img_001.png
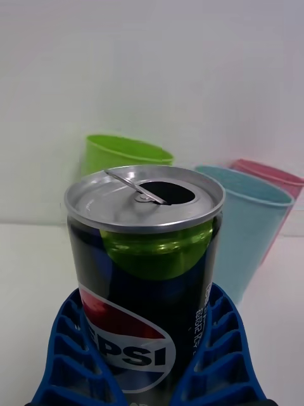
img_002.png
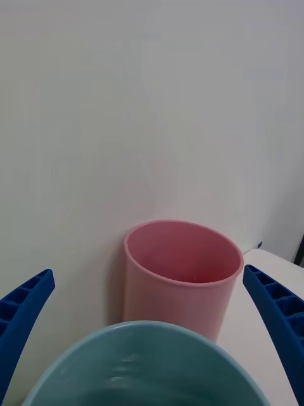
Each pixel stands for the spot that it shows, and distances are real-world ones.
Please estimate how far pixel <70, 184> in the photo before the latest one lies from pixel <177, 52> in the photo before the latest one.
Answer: About 347 mm apart.
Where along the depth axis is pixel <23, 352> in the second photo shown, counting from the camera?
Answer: 324 mm or so.
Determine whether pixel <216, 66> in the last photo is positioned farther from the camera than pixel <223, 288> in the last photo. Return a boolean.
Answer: True
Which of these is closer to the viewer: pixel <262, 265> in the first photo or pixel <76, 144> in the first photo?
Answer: Pixel <76, 144> in the first photo is closest.
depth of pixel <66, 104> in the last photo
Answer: It's roughly 257 mm from the lens.
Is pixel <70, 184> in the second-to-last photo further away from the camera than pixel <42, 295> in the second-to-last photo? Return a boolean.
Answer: True
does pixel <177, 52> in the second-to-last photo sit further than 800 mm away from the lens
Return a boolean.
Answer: False
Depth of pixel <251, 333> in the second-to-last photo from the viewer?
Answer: 411 mm, roughly.
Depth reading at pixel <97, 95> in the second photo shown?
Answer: Estimated at 277 mm.
